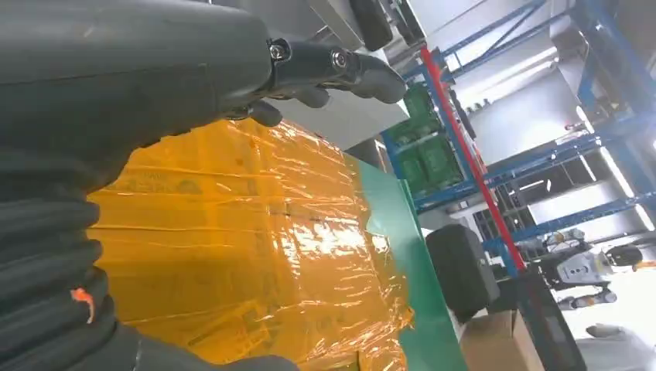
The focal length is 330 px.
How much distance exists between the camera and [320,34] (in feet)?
3.070

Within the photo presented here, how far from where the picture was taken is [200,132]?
0.990 ft

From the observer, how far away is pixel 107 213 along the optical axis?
0.671 feet

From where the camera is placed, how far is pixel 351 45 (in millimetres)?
935
